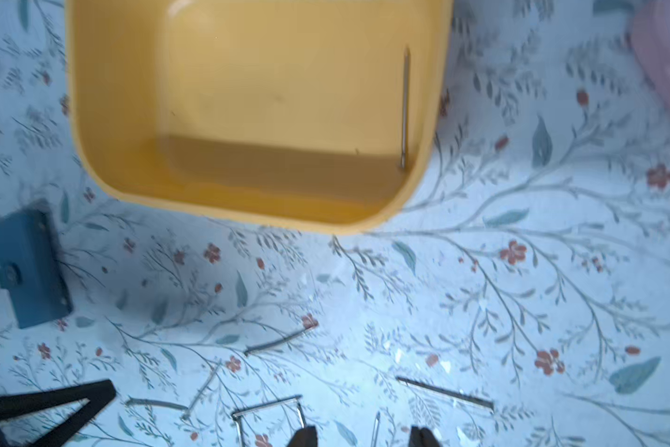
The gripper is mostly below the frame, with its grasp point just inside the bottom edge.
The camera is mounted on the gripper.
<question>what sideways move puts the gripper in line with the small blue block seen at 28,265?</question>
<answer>Maybe 13.4 in left.</answer>
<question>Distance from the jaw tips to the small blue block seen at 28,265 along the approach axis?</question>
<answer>8.4 in along the approach axis.</answer>
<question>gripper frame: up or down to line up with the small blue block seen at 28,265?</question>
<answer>Shift down.</answer>
